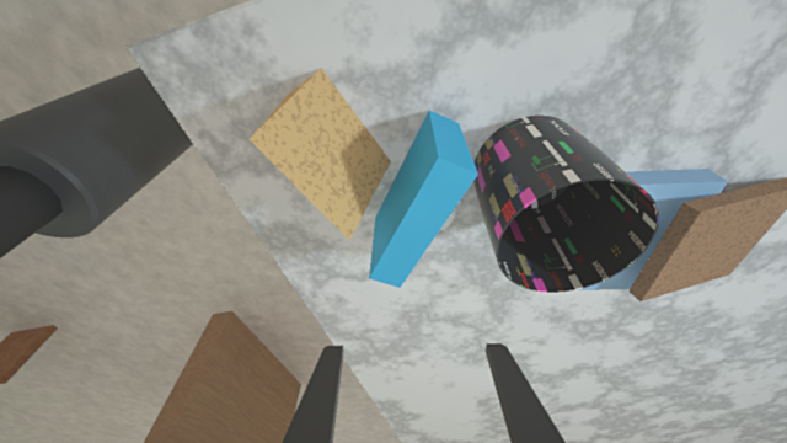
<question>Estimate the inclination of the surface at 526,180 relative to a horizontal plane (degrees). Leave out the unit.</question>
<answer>90</answer>
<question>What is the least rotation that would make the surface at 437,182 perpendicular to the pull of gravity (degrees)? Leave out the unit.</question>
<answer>0</answer>
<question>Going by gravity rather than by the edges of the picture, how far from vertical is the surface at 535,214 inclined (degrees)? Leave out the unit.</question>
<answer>4</answer>
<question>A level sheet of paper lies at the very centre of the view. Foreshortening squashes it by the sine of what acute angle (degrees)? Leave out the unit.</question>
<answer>52</answer>
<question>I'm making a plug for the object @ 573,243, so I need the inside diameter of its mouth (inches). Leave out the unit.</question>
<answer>3.0</answer>
